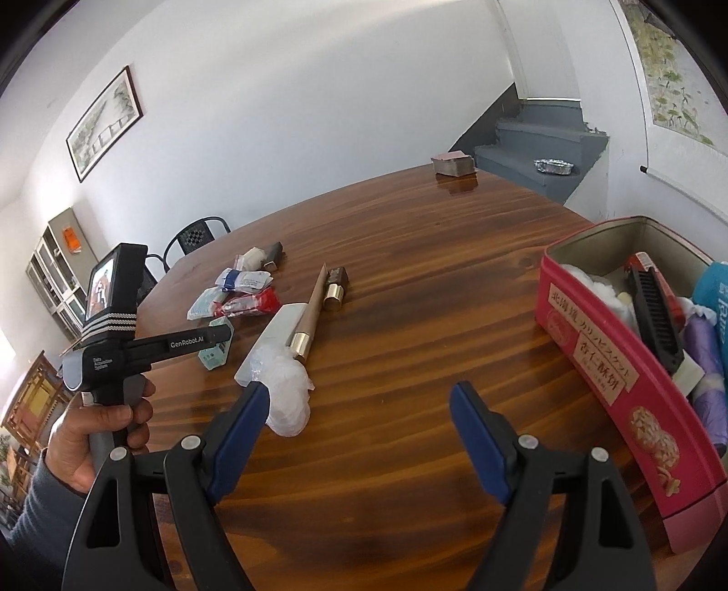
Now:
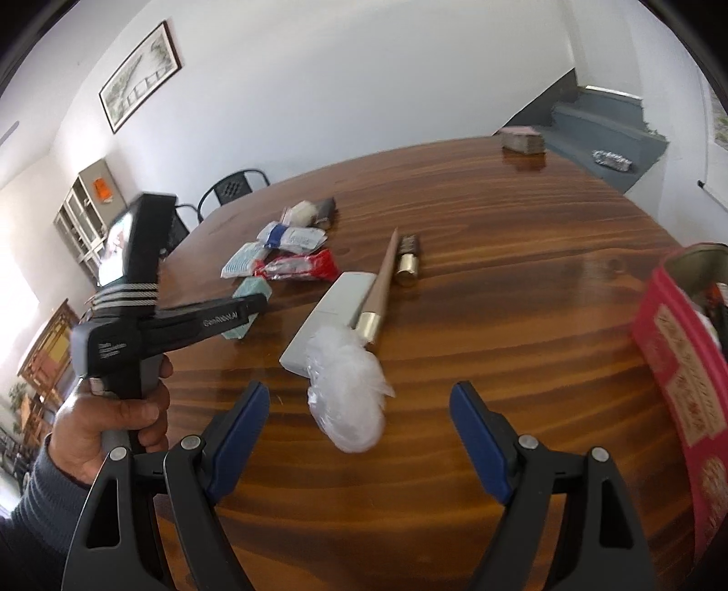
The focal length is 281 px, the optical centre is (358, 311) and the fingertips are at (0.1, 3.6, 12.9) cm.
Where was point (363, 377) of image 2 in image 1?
[290, 378]
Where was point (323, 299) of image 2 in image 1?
[267, 327]
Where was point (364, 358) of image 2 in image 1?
[292, 364]
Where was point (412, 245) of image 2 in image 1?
[337, 276]
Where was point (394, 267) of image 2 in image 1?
[322, 296]
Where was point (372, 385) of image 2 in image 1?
[298, 383]
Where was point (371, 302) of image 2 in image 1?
[302, 324]
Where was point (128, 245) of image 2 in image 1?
[110, 284]
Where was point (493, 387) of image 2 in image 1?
[403, 377]
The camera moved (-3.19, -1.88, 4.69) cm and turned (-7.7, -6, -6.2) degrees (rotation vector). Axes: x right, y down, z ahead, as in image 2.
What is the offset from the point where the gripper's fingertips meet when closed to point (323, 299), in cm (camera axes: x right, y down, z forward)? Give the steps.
Same point in image 1: (267, 327)
Lens distortion: too large to triangulate
Depth by eye ≈ 22.7 cm
Right of the camera = (x - centre x) * depth / focal length = (323 - 358) * 22.7 / 281 = -2.8 cm
Down from the camera = (y - centre y) * depth / focal length = (299 - 311) * 22.7 / 281 = -1.0 cm
Offset = (right, down, depth) - fingertips = (-2.8, -1.0, 22.7) - (0.1, 3.6, 12.9) = (-2.9, -4.6, 9.8) cm
Between the fingers? no
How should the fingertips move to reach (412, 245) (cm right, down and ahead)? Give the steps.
Same point in image 1: (337, 276)
Lens distortion: small
Without the rotation = (337, 276) rotated by (7.7, 6, 6.2) degrees = (372, 236)
Shift in x = 372 - 412 = -40 px
Pixels from centre = 372 - 358 = 14 px
Depth = (focal length * move right - pixels from centre * move ahead) / shift = (281 * (-3.19) - 14 * 4.69) / (-40) = (-896.39 - 65.66) / (-40) = -962.05 / (-40) = 24.1 cm
Right of the camera ≈ 4.8 cm
Down from the camera ≈ -5.8 cm
Offset = (right, down, depth) - fingertips = (4.8, -5.8, 24.1) - (0.1, 3.6, 12.9) = (4.7, -9.4, 11.2) cm
Between the fingers? no
